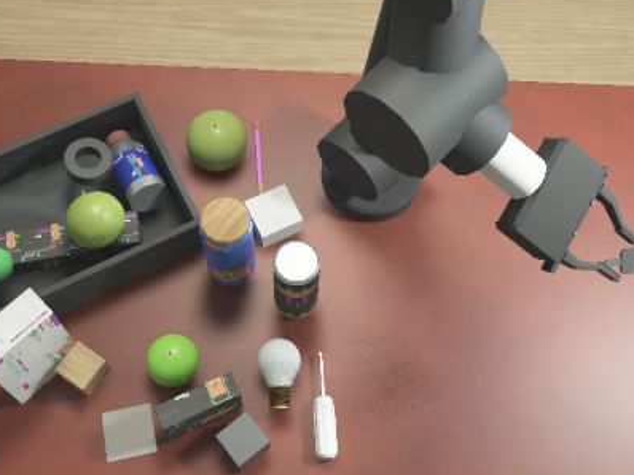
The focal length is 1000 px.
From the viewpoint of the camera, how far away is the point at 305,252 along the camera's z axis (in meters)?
1.118

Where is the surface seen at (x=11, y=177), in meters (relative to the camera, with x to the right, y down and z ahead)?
(-0.389, -0.077, 1.277)

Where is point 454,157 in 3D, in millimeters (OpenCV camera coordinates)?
(120, -70, 861)

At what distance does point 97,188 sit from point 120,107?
110 mm

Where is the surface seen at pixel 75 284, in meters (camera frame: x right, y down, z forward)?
(-0.279, 0.053, 1.170)

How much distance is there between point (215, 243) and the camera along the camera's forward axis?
1.111 metres

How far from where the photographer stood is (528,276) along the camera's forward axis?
125.6 cm

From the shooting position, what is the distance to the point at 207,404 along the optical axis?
1.119m

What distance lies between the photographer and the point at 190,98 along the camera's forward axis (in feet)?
4.386

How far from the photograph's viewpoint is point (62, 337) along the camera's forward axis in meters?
1.130

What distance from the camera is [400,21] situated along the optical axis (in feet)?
2.672

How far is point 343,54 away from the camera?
228.1 cm

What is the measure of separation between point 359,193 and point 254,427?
11.86 inches

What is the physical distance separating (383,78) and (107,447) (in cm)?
58.6

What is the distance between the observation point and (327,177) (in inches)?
49.63

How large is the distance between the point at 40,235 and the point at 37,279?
5.8 centimetres
